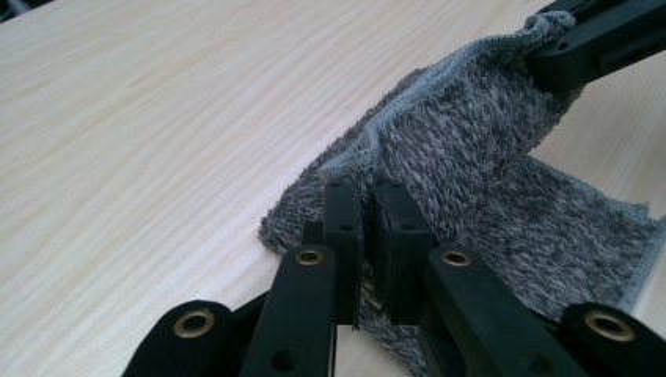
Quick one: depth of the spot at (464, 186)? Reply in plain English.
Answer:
Looking through the camera, the spot at (464, 186) is about 4.0 in away.
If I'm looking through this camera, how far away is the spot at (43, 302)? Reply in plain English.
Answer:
In this image, the depth of the spot at (43, 302) is roughly 6.5 in.
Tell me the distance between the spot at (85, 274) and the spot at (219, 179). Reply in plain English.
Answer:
A straight line from the spot at (85, 274) to the spot at (219, 179) would be 3.2 in long.
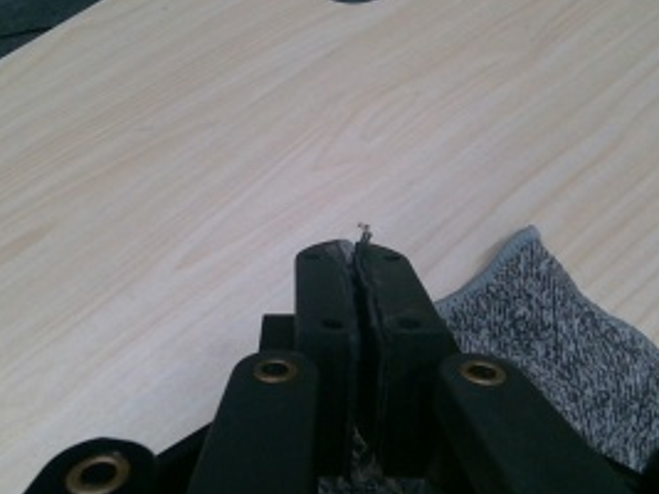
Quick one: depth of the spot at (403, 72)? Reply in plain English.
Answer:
Looking through the camera, the spot at (403, 72) is about 10.2 in away.
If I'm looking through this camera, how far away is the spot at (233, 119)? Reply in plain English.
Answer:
In this image, the depth of the spot at (233, 119) is roughly 9.9 in.
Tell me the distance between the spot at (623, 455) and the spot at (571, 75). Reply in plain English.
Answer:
A straight line from the spot at (623, 455) to the spot at (571, 75) would be 6.6 in long.
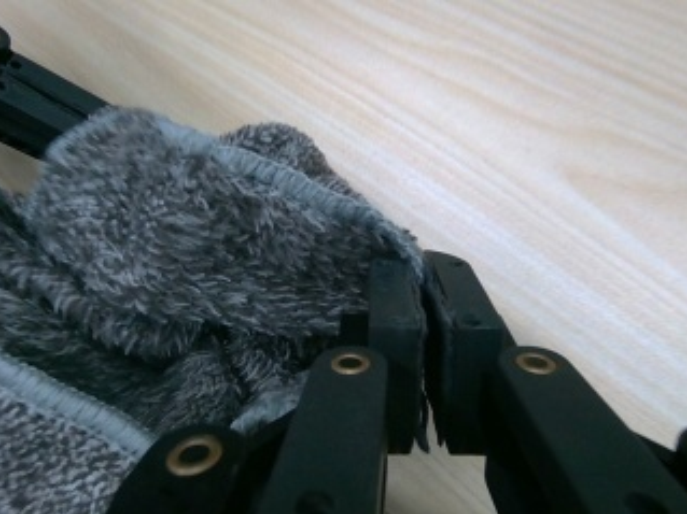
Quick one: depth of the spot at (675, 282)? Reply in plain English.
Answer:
Looking through the camera, the spot at (675, 282) is about 5.5 in away.
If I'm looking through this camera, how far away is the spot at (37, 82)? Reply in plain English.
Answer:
In this image, the depth of the spot at (37, 82) is roughly 6.3 in.
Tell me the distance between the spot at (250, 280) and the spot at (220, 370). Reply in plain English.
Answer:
A straight line from the spot at (250, 280) to the spot at (220, 370) would be 1.0 in long.
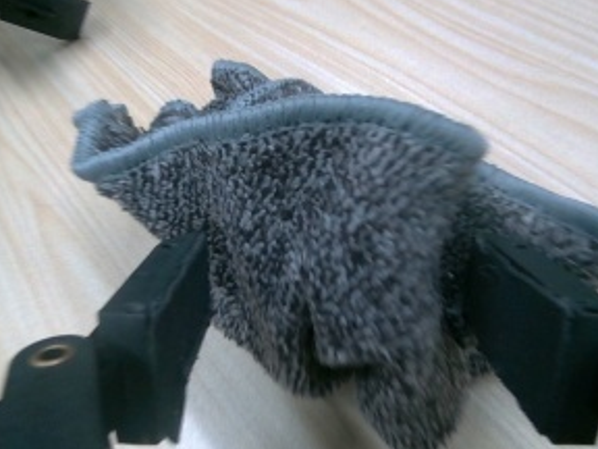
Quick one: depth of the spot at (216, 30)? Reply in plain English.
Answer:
Looking through the camera, the spot at (216, 30) is about 9.4 in away.
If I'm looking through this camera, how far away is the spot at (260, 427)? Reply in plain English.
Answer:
In this image, the depth of the spot at (260, 427) is roughly 5.4 in.
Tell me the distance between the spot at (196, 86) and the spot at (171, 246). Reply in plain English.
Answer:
A straight line from the spot at (196, 86) to the spot at (171, 246) would be 5.9 in long.
